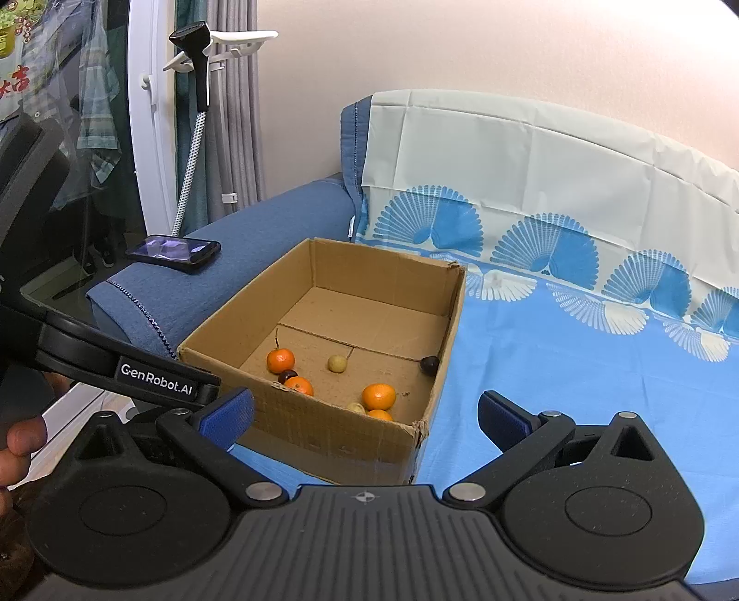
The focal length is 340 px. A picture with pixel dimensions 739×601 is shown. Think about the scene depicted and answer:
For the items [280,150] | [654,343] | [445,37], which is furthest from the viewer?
[280,150]

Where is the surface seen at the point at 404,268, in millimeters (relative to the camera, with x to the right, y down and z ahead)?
(64, -70, 571)

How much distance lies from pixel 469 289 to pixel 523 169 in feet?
1.004

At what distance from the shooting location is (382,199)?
814 millimetres

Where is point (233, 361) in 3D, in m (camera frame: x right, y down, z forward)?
(-0.183, 0.070, 0.448)

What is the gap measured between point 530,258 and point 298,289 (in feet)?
1.726

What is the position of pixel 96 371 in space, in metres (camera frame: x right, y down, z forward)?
(-0.100, 0.022, 0.098)

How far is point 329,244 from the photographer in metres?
0.598

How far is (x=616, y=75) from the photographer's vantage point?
555mm

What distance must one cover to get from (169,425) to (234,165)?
1.126 metres

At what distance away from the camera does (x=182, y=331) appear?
1.306ft

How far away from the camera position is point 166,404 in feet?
0.413

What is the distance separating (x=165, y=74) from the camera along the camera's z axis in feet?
2.582

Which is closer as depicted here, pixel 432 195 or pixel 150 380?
pixel 150 380

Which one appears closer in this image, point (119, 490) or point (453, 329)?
point (119, 490)

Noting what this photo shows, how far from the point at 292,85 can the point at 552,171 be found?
842 mm

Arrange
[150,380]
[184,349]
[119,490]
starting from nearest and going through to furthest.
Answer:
1. [119,490]
2. [150,380]
3. [184,349]

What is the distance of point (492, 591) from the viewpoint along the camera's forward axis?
33 mm

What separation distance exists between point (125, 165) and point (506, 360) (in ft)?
4.890

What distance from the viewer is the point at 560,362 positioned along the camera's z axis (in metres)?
0.524

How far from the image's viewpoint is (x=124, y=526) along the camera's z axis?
0.039 metres

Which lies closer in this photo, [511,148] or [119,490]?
[119,490]

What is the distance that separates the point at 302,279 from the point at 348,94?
26.32 inches
